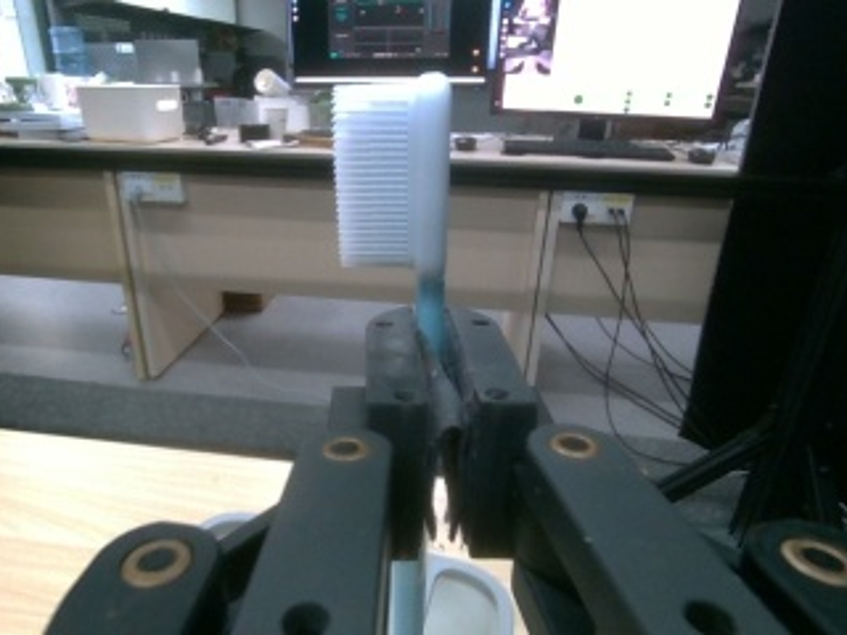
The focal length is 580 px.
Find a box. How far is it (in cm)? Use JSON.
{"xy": [131, 112], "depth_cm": 148.3}
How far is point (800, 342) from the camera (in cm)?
104.2
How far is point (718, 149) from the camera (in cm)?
144.6
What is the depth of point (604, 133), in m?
1.65
